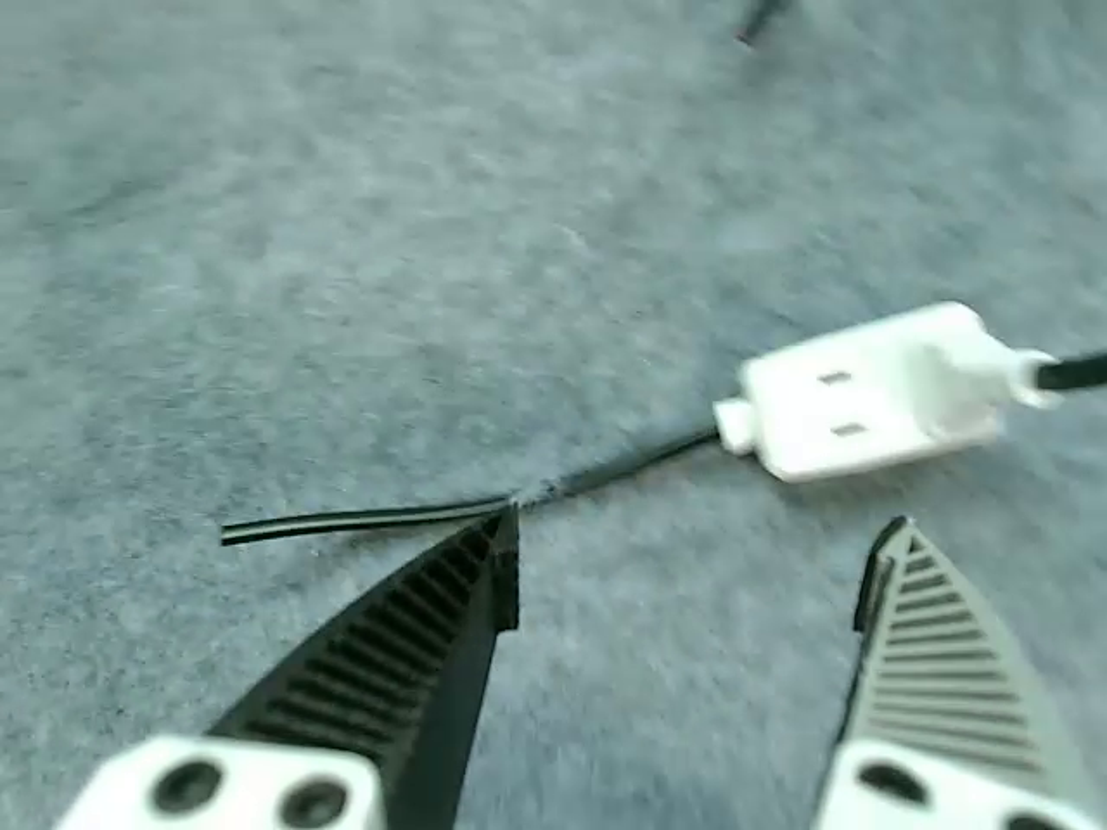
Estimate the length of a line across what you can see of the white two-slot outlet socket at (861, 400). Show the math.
Actual span ≈ 3.0 cm
Opposite edges: (844, 332), (879, 466)
Apparent span = √((879 − 844)² + (466 − 332)²) = 138 px
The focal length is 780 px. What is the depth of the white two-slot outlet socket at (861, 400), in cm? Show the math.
Distance = focal length × actual span / apparent span = 780 × 3.0 / 138 = 17.0 cm
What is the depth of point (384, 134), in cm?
19.5
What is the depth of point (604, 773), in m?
0.208
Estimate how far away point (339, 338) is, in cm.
20.1
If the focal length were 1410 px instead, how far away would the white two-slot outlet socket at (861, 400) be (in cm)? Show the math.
Distance = focal length × actual span / apparent span = 1410 × 3.0 / 138 = 30.7 cm
